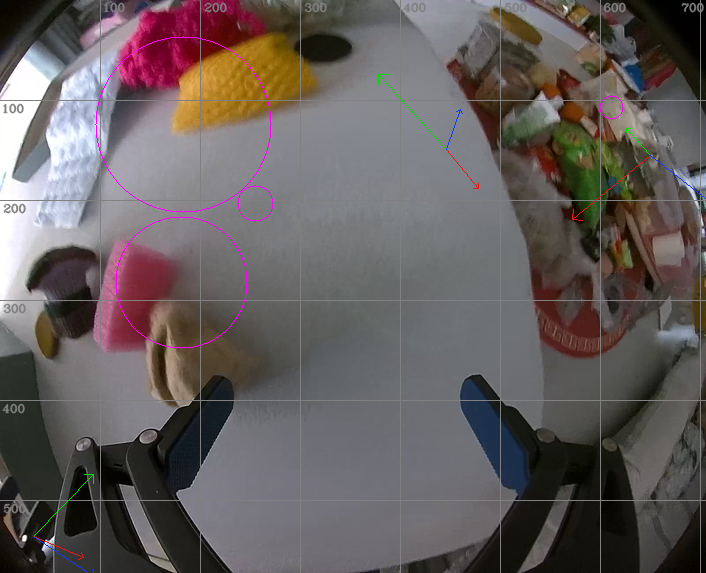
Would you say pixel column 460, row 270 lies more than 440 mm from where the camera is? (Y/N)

N

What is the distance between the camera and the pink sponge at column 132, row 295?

127 mm

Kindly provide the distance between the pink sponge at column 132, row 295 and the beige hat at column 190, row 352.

54 mm

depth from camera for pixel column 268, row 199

167 mm

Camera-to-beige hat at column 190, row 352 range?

134 mm

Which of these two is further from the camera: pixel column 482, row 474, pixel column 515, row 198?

Pixel column 515, row 198

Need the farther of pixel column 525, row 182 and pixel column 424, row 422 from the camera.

Pixel column 525, row 182

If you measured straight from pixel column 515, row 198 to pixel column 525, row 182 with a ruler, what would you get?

31 mm

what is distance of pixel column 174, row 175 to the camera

162 mm

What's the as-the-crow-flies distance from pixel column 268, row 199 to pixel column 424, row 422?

189 mm

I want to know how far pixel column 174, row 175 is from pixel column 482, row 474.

356 mm

